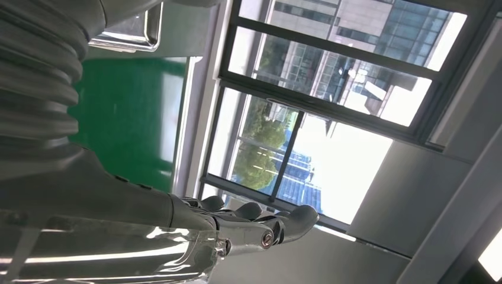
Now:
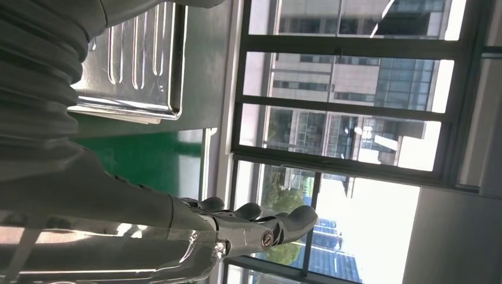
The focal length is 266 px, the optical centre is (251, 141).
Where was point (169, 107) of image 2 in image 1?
[145, 38]
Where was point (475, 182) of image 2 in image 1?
[443, 142]
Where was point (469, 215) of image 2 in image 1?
[429, 170]
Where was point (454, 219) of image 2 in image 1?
[414, 172]
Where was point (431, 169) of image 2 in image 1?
[408, 124]
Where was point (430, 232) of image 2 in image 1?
[391, 180]
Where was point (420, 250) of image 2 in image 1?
[377, 193]
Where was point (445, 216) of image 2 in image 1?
[408, 168]
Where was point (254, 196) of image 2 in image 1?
[237, 123]
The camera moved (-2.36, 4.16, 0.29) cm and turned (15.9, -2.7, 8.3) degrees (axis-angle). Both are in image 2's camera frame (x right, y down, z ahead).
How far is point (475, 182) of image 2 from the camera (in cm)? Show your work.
Match in image 1: (443, 142)
Lens distortion: small
Corrected for the turn = (443, 142) rotated by (-15.9, 2.7, -8.3) degrees = (472, 188)
Parallax in y = 188 - 182 = 6 px, too small to triangulate
Depth ≈ 233.3 cm
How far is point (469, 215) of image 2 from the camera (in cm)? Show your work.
Match in image 1: (429, 170)
Lens distortion: small
Corrected for the turn = (429, 170) rotated by (-15.9, 2.7, -8.3) degrees = (467, 221)
Parallax in y = 221 - 215 = 6 px, too small to triangulate
Depth ≈ 240.2 cm
